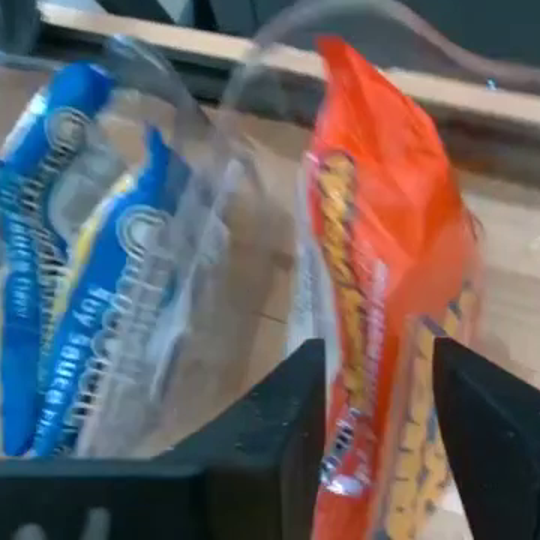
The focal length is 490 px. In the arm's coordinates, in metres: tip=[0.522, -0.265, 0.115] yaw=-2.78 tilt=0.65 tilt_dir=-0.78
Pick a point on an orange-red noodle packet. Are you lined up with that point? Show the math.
Orange-red noodle packet: pixel (378, 225)
Going straight down, the gripper lands at: (388, 357)
Gap right in the image ≈ 0.000 m
Gap up in the image ≈ 0.028 m
Image right, in the arm's axes = (cos(yaw), sin(yaw)) = (cos(-2.78), sin(-2.78)) = (-0.935, -0.354)
Image up, in the arm's axes = (-sin(yaw), cos(yaw)) = (0.354, -0.935)
Move = gap right * image right + gap up * image up = 0.000 * (-0.935, -0.354) + 0.028 * (0.354, -0.935) = (0.010, -0.026) m
New position = tip + move = (0.522, -0.265) + (0.010, -0.026) = (0.532, -0.291) m
Length of the move = sqrt(0.010^2 + (-0.026)^2) = 0.028 m
Lined up (within 0.02 m)? 0.028 >= 0.02, so no
